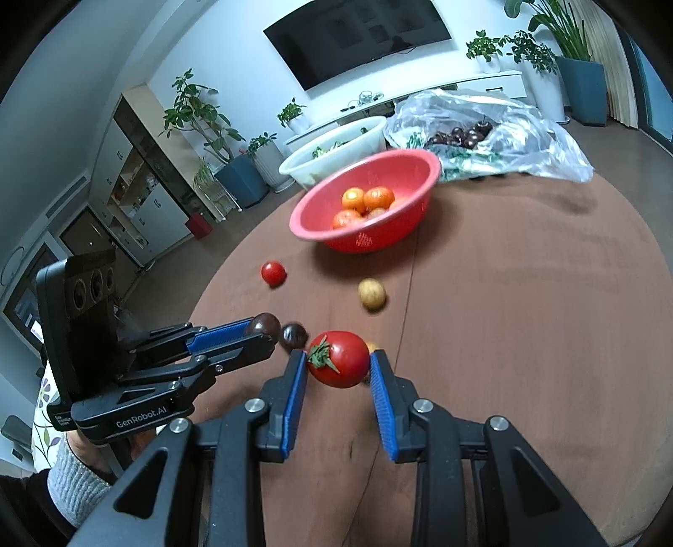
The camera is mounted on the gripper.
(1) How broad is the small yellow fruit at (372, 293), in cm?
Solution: Approx. 2.2 cm.
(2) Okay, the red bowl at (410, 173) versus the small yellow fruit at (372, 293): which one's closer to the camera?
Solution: The small yellow fruit.
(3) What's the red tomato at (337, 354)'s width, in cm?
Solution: Approx. 2.8 cm.
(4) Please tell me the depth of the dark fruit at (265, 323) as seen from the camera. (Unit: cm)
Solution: Approx. 17.6 cm.
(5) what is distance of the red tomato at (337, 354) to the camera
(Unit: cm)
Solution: Approx. 11.0 cm.
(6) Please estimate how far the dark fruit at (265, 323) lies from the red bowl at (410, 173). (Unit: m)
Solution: Approx. 0.272 m.
